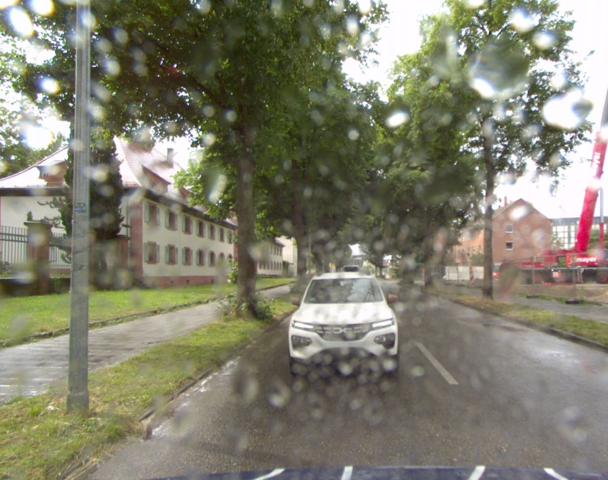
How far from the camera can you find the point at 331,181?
2397cm

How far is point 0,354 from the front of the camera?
296 inches

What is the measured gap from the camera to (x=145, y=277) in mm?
29993

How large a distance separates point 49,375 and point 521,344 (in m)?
8.82

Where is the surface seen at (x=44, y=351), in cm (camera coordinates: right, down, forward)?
(-486, 215, 796)

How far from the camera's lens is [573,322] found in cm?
971

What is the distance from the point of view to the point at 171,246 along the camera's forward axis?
3428 centimetres

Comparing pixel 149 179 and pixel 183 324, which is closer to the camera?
pixel 183 324

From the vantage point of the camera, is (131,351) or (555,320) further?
(555,320)

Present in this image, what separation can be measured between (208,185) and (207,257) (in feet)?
72.0

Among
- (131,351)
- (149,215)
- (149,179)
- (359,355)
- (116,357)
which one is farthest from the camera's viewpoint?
(149,179)

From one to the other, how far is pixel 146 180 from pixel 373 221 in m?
45.0

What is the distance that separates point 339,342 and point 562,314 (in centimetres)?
1059

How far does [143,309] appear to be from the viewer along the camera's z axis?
45.4 ft

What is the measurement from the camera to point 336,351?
5.08m

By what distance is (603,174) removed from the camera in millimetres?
40647

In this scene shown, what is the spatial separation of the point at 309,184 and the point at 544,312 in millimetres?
14165

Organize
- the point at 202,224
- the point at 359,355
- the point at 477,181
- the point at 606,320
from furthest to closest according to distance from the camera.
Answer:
the point at 202,224 > the point at 477,181 > the point at 606,320 > the point at 359,355

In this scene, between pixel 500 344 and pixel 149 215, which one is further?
pixel 149 215

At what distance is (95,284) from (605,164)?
49.9 m

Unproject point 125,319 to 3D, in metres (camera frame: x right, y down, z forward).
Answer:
(-4.95, 2.29, 11.64)

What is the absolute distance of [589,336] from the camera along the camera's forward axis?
788 cm

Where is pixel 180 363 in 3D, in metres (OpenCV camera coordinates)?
(-2.08, 2.16, 6.93)
